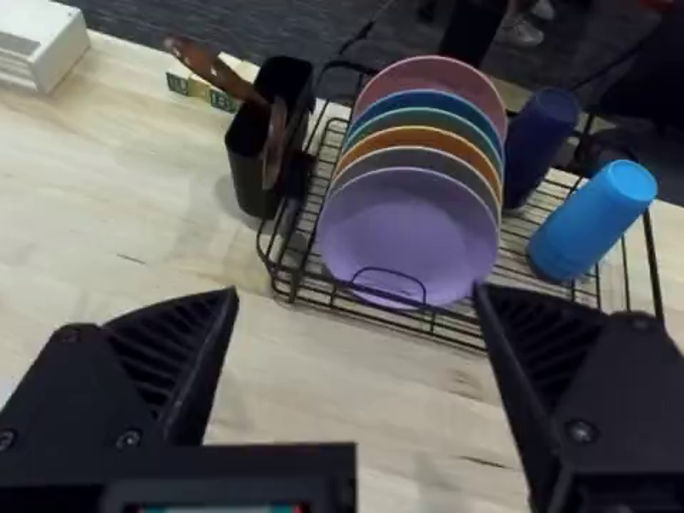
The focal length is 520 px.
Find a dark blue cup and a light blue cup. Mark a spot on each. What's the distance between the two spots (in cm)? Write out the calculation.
Dark blue cup: at (543, 126), depth ≈ 55.3 cm
Light blue cup: at (584, 227), depth ≈ 54.4 cm
Gap in the image plane ≈ 11.5 cm
Depth gap = 55.3 - 54.4 = 0.9 cm
Total distance = √(gap in the image plane² + depth gap²) = √(11.5² + 0.9²) = 11.5 cm
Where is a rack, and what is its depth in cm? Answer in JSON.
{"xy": [305, 284], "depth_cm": 56.3}
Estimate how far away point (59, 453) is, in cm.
11.8
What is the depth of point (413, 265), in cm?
53.9
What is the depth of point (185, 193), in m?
0.599
